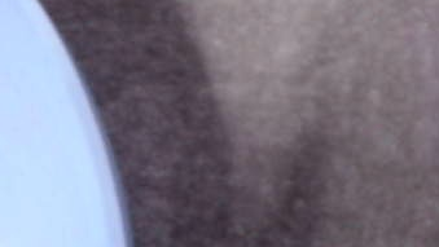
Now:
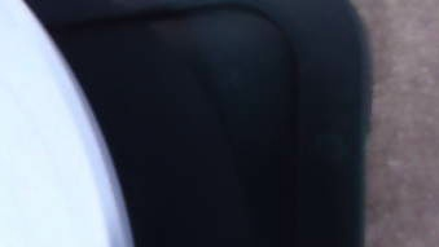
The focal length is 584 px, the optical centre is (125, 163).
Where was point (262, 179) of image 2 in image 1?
out of view
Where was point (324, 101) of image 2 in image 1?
out of view
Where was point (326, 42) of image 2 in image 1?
out of view
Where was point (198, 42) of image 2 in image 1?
out of view
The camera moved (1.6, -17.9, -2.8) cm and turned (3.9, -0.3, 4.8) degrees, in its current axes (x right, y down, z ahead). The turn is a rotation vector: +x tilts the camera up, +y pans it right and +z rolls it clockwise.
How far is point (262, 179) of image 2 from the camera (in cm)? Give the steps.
Match in image 1: out of view, so can't triangulate
Depth ≈ 12.2 cm
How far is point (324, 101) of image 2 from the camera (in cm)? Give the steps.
Match in image 1: out of view, so can't triangulate
Depth ≈ 11.2 cm
